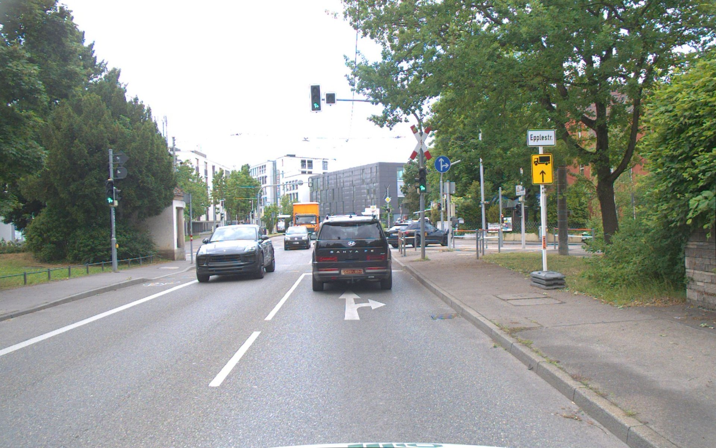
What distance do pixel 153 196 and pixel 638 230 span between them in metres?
21.4

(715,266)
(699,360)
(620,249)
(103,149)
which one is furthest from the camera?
(103,149)

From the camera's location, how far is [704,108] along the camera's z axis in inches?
293

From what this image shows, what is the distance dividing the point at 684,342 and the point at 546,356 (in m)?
1.65

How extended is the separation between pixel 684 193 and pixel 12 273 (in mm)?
22011

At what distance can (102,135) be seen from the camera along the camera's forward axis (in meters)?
24.3

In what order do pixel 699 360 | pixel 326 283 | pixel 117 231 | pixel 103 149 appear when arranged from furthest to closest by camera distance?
pixel 117 231 → pixel 103 149 → pixel 326 283 → pixel 699 360

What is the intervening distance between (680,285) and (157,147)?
73.6 ft

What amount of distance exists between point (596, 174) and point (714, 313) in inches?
357

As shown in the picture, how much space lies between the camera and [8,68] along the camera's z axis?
521 inches

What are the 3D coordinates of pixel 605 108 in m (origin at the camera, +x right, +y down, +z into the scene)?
(6.88, -3.04, 17.13)

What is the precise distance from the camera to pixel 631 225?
10.2 m

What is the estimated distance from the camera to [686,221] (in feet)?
28.3

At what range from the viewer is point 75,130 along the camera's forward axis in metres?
23.8

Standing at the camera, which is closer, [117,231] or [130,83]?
[117,231]

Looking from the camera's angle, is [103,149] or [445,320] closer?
[445,320]

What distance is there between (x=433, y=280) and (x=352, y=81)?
6.22m

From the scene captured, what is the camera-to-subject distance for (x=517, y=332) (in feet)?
25.7

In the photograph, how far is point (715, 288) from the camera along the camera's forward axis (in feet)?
28.7

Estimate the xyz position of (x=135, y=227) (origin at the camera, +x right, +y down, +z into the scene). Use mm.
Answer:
(-10468, 319, 27588)

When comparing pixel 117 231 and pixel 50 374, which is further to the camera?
pixel 117 231

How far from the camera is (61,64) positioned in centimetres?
1602

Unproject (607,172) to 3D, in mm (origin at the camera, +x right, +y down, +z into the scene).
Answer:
(7120, -1328, 17575)
